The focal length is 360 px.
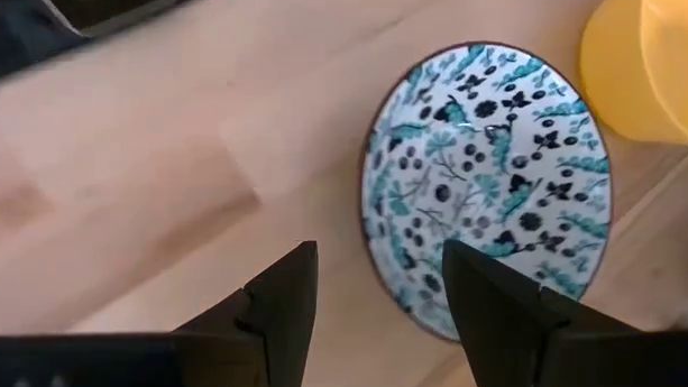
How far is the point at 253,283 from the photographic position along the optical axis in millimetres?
78

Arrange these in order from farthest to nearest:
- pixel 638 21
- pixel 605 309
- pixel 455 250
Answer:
1. pixel 605 309
2. pixel 638 21
3. pixel 455 250

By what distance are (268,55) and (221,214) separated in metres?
0.08

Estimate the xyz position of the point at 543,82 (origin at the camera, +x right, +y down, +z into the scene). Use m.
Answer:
(0.088, -0.049, 0.158)

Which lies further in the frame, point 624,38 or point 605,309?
point 605,309

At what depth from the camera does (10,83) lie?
0.14 m

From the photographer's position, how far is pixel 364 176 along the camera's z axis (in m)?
0.13

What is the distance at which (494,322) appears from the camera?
7.5 cm

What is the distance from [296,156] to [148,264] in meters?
0.08

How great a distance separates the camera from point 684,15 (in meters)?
0.24

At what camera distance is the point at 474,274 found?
0.08 m

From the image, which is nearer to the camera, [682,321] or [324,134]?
[324,134]

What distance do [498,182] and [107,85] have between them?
189 millimetres

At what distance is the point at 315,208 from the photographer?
0.18 meters

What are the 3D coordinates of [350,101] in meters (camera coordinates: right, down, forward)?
(0.004, -0.047, 0.187)

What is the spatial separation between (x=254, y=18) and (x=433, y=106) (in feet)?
0.31

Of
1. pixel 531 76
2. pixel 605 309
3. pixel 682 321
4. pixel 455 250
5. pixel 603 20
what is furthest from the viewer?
pixel 682 321

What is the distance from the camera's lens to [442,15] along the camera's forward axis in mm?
206

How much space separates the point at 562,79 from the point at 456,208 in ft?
0.25

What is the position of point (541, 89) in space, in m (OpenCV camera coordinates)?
(0.088, -0.046, 0.160)

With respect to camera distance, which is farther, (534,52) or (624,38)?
(534,52)

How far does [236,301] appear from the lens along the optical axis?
0.07m
